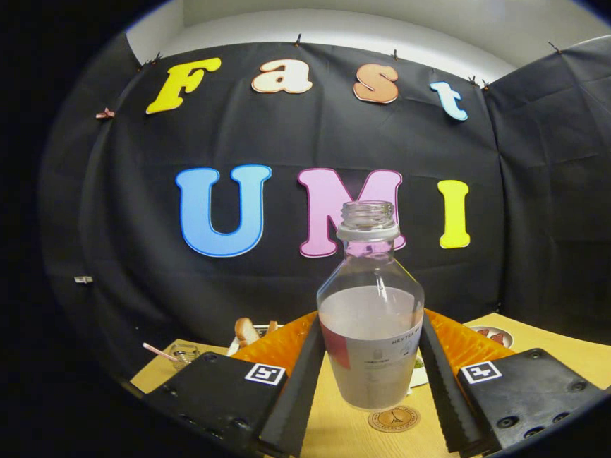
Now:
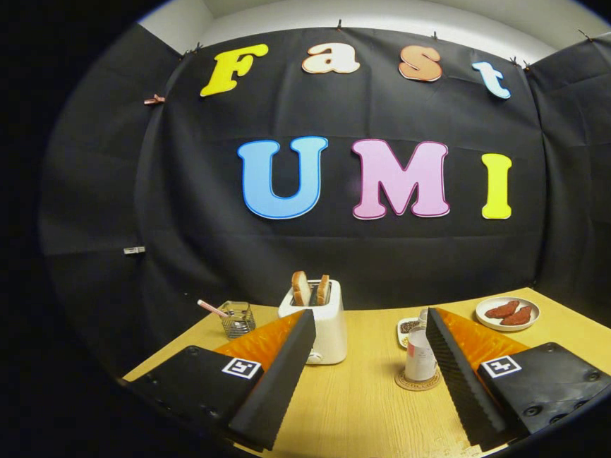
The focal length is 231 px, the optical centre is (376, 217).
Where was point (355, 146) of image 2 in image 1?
[302, 176]
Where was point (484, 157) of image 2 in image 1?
[440, 185]
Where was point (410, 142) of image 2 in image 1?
[362, 170]
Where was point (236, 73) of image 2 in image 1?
[184, 89]
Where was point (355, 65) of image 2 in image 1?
[308, 85]
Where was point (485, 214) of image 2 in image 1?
[443, 244]
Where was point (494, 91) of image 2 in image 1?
[452, 113]
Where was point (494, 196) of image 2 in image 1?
[452, 224]
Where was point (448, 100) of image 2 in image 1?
[403, 124]
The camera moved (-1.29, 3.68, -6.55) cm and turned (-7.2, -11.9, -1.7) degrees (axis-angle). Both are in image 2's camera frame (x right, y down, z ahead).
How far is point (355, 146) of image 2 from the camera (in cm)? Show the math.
Match in image 1: (302, 176)
Lens distortion: too large to triangulate
Depth ≈ 72.6 cm
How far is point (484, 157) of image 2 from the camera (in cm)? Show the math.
Match in image 1: (440, 185)
Lens distortion: too large to triangulate
Depth ≈ 83.6 cm
